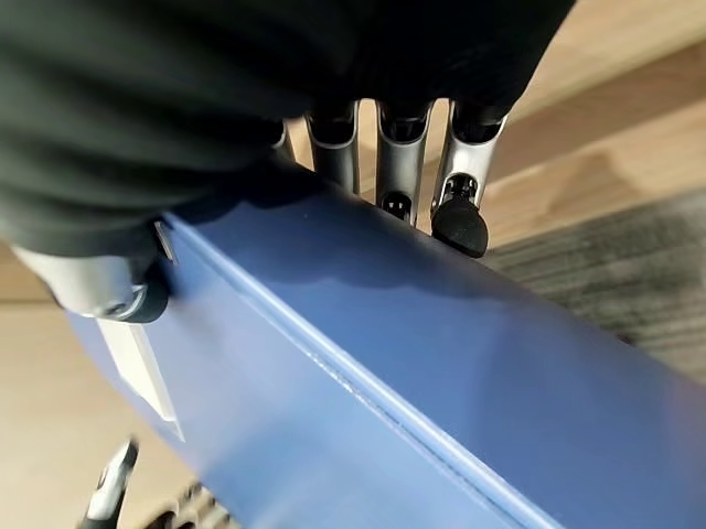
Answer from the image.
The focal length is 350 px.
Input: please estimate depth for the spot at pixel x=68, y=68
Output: 1.8 in
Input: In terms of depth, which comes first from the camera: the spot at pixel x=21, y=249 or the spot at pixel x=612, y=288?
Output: the spot at pixel x=21, y=249
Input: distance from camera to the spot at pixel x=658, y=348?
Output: 20.1 in
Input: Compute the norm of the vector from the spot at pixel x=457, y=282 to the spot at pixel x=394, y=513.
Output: 1.9 in
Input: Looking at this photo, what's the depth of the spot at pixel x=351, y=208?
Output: 3.4 in
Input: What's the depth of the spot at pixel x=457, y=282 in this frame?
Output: 3.0 in
